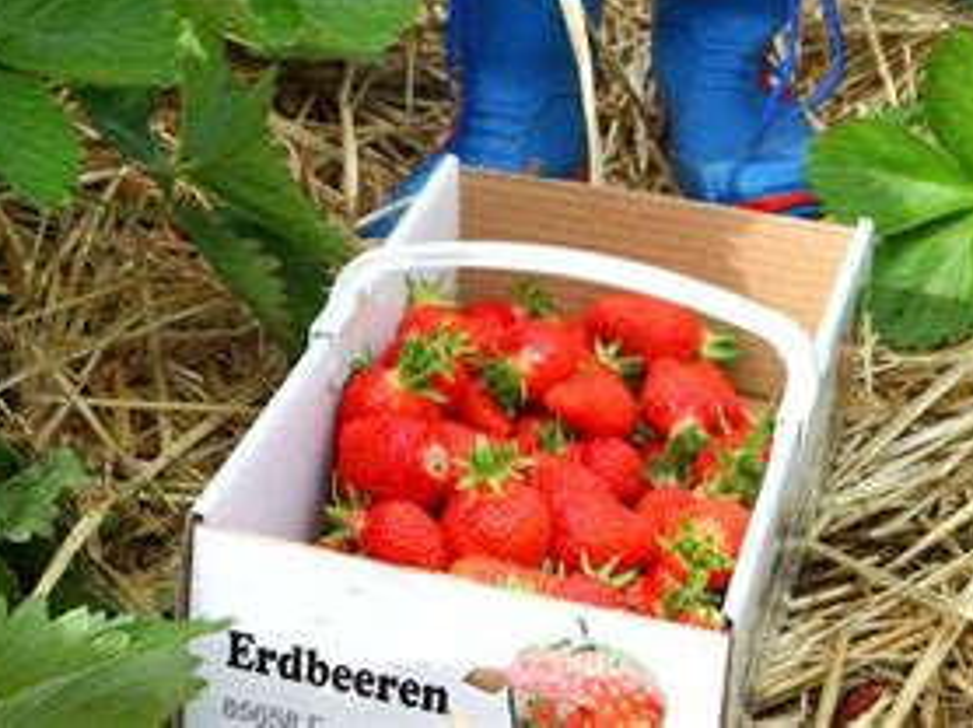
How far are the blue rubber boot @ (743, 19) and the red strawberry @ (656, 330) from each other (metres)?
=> 0.32 m.
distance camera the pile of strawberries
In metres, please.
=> 1.65 m.
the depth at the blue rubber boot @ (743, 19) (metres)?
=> 2.00 m.
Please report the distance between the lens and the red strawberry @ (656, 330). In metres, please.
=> 1.71 m.
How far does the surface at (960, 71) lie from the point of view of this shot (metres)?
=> 1.76 m.
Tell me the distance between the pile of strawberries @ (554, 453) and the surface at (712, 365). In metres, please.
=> 0.09 m.
